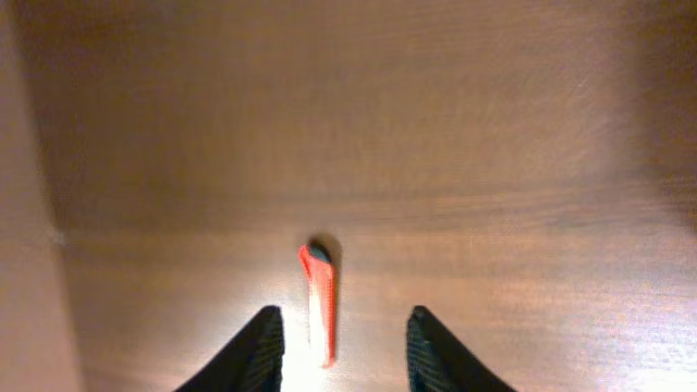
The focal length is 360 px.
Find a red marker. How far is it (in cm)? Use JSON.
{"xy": [320, 273], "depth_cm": 38.4}
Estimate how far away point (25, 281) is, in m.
0.480
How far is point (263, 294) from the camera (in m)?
0.424
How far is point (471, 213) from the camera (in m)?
0.343
